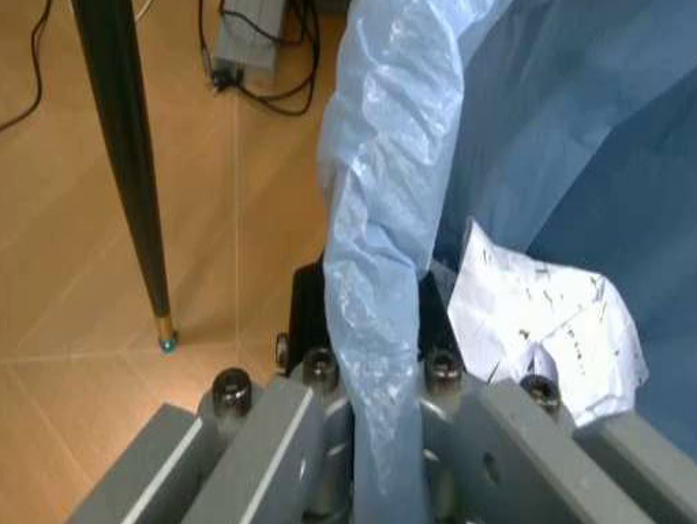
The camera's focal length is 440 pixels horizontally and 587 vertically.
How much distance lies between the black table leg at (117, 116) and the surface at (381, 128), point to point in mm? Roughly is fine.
389
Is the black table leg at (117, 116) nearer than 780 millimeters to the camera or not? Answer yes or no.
yes
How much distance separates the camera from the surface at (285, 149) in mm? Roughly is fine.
940
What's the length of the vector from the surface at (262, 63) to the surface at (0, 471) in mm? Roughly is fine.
741
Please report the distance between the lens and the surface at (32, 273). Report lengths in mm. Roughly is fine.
786
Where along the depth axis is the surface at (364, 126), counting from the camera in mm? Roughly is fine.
100
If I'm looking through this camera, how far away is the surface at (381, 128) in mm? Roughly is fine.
99
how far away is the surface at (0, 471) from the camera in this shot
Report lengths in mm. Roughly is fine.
682
